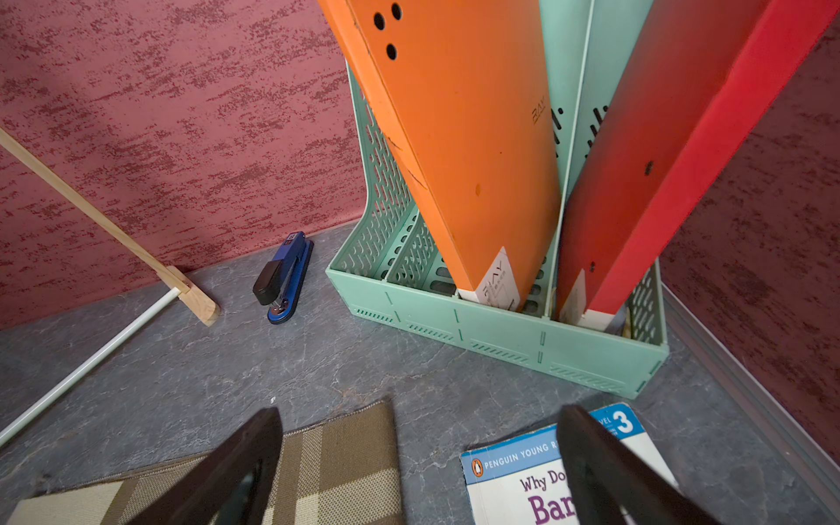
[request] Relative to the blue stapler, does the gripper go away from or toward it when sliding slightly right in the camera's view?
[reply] away from
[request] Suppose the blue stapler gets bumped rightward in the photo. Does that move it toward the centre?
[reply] yes
